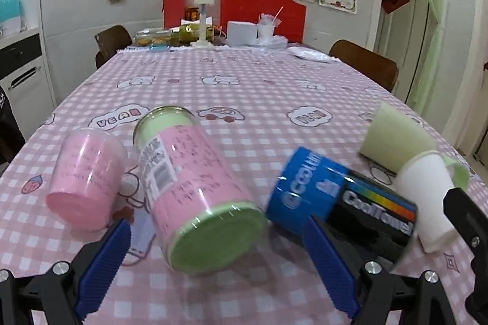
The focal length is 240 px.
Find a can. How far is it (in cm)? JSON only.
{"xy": [206, 217], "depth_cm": 11.7}
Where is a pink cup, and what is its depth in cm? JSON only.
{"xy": [91, 160], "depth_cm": 16.9}
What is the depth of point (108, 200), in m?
0.166
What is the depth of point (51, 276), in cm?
6.0
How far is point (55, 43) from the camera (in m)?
1.055
